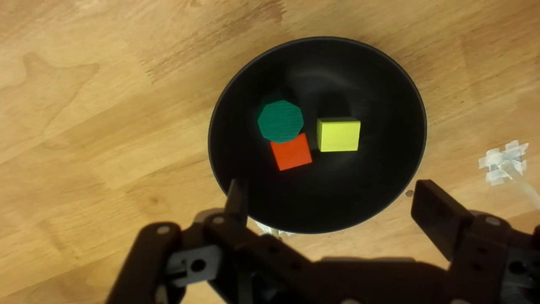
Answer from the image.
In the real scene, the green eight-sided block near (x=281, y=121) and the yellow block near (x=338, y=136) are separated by 5.7 centimetres, point to point.
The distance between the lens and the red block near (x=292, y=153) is 28.7 centimetres.
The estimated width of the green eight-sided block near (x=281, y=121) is 3.8 centimetres.
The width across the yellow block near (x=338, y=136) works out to 3.8 centimetres.
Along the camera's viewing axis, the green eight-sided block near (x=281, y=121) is 26.2 centimetres out.
